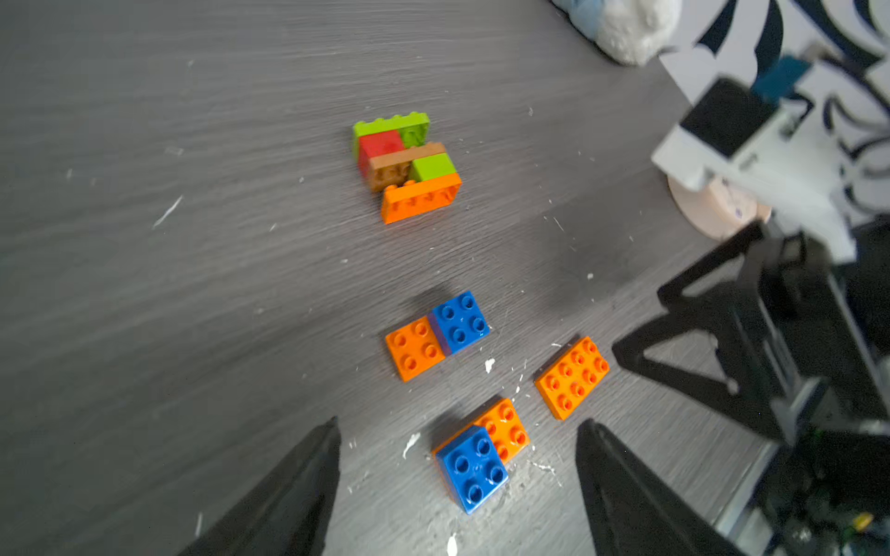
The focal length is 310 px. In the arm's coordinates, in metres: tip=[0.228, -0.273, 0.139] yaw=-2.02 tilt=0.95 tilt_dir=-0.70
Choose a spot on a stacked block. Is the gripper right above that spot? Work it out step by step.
Stacked block: pixel (406, 165)
Going straight down, the gripper lands at: (390, 434)
Error right in the picture ≈ -0.007 m (measured parallel to the ground, though from here the point appears right of the landing spot)
Error up in the picture ≈ 0.182 m
Picture right, in the arm's axes = (cos(yaw), sin(yaw)) = (cos(-2.02), sin(-2.02)) = (-0.434, -0.901)
Picture up, in the arm's axes = (-sin(yaw), cos(yaw)) = (0.901, -0.434)
Move = error right · picture right + error up · picture up = -0.007 · (-0.434, -0.901) + 0.182 · (0.901, -0.434) = (0.167, -0.073) m
Goal = tip + move = (0.228, -0.273) + (0.167, -0.073) = (0.395, -0.346) m
Length of the move = √(0.167² + (-0.073)²) = 0.182 m
Lined up (within 0.02 m)? 0.182 ≥ 0.02, so no
